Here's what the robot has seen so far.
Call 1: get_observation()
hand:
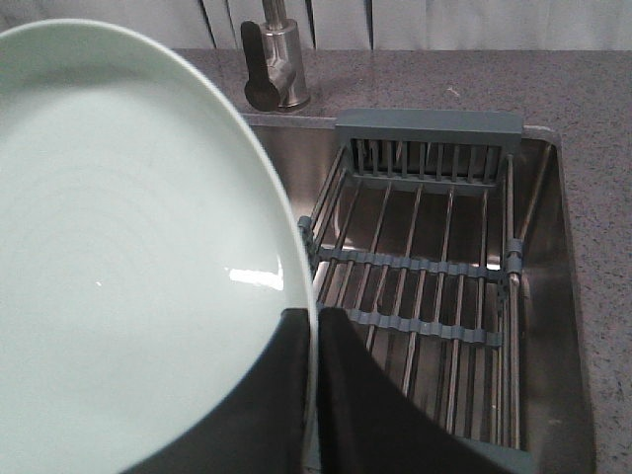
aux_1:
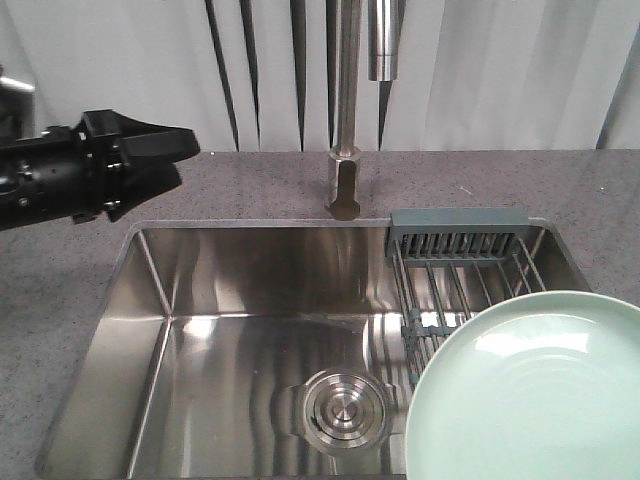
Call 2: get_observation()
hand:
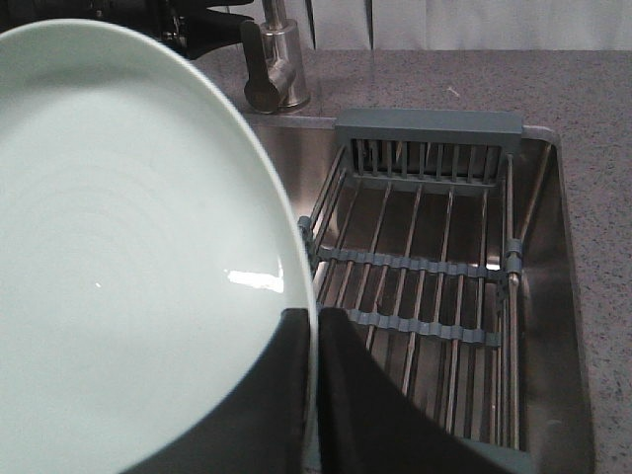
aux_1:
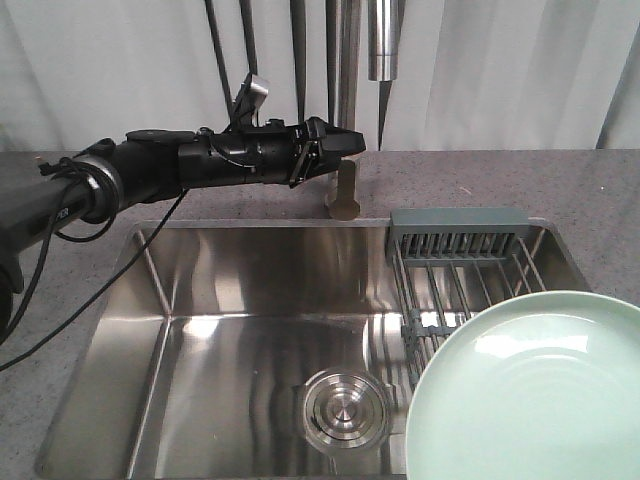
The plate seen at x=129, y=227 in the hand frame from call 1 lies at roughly 17 cm from the camera.
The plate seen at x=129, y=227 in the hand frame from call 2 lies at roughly 17 cm from the camera.
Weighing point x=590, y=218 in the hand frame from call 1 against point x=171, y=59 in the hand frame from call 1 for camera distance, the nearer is point x=171, y=59 in the hand frame from call 1.
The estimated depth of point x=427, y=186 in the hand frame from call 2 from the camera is 56 cm.
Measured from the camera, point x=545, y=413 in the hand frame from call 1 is 32 cm away.
